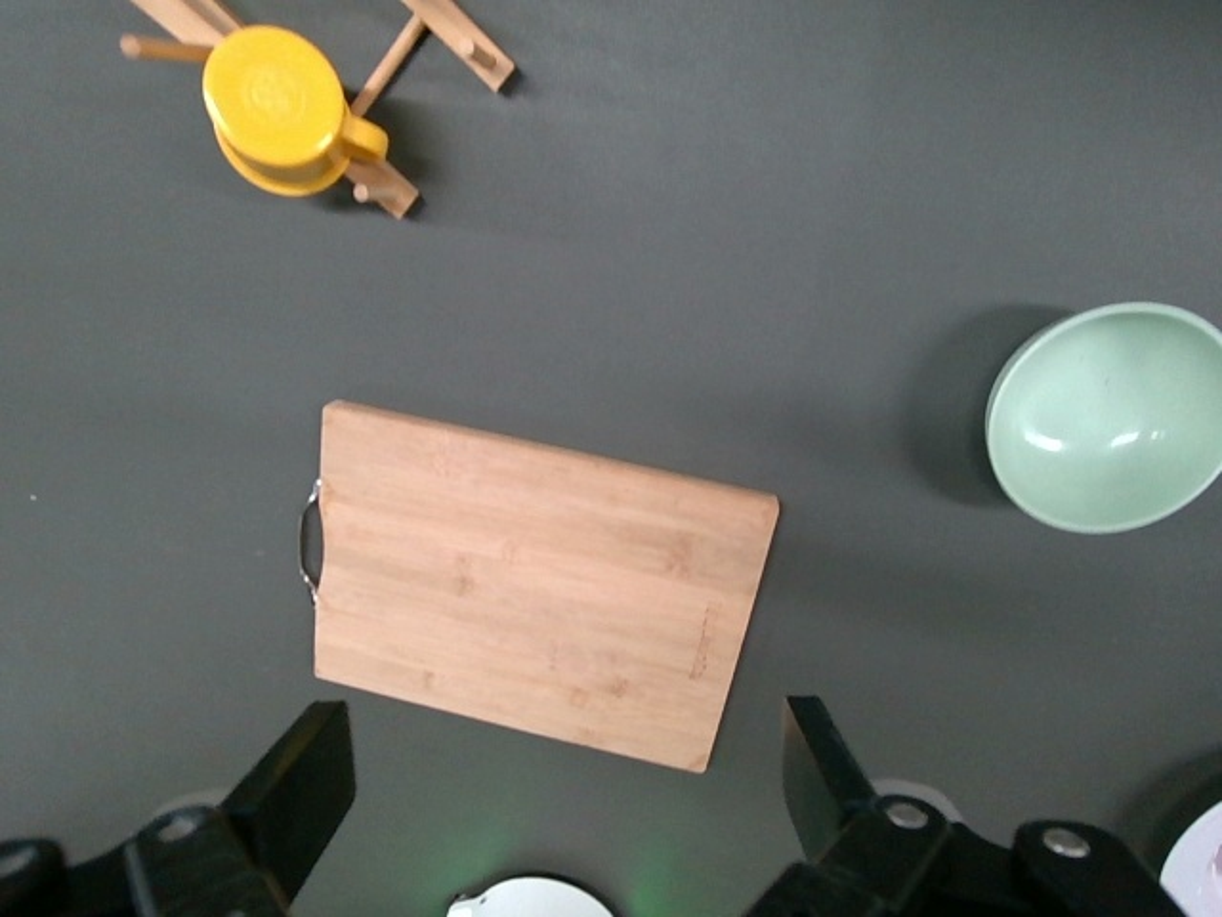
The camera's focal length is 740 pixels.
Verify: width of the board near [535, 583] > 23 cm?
Yes.
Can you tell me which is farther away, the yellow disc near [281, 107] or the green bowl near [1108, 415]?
The green bowl.
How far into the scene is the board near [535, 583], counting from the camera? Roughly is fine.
Approx. 55 cm.
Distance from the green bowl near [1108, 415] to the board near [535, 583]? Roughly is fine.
Approx. 40 cm.
